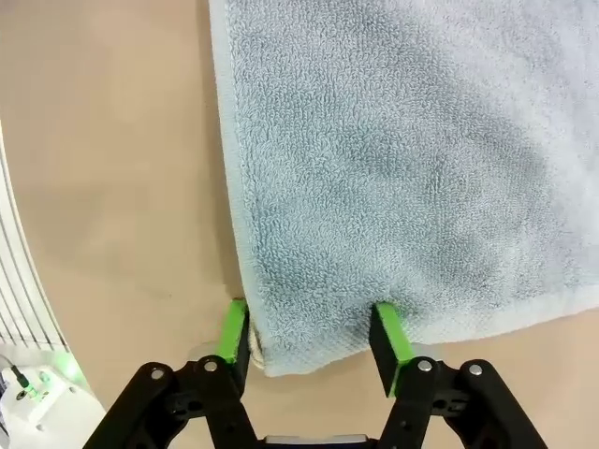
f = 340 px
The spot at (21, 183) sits 12.7 cm from the camera.
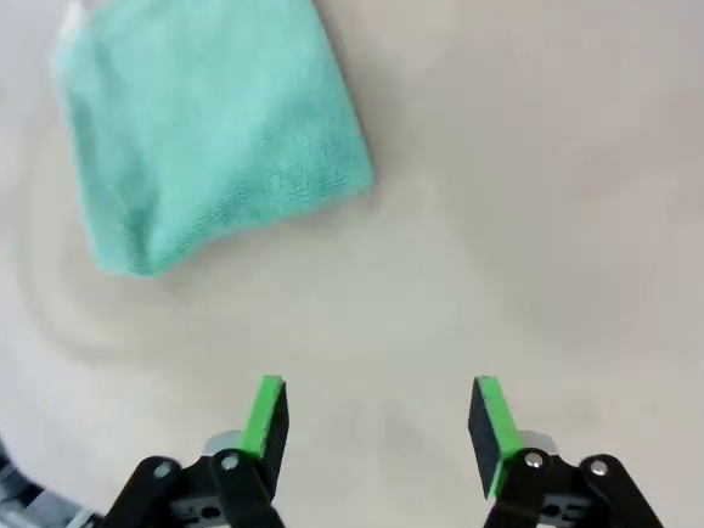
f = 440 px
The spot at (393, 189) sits 22.6 cm from the camera.
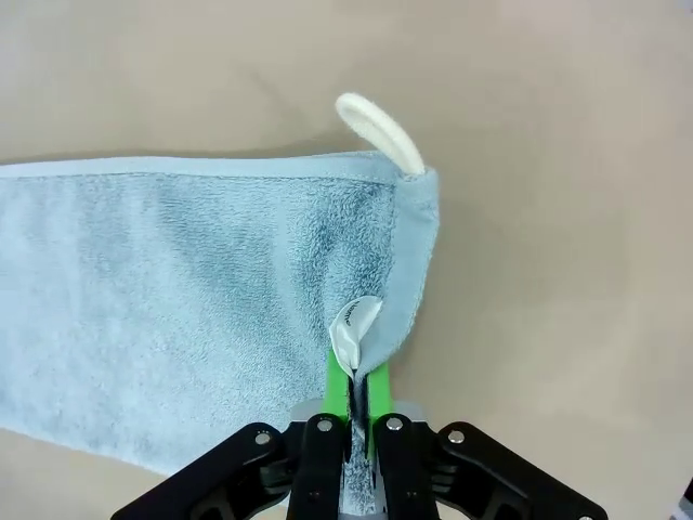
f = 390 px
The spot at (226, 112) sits 16.4 cm from the camera.
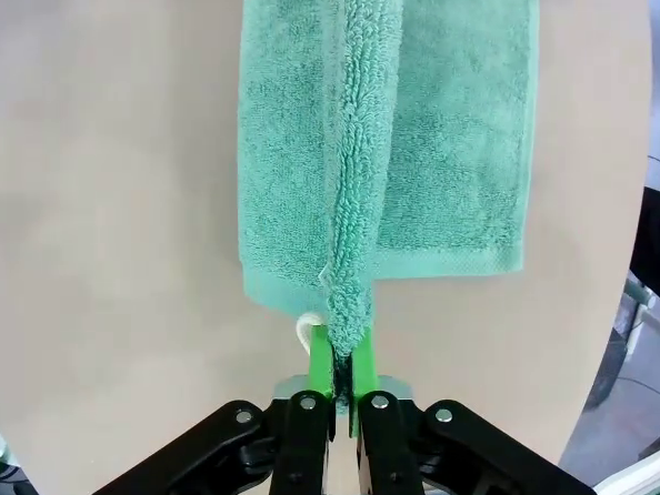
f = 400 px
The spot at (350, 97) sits 12.2 cm from the camera.
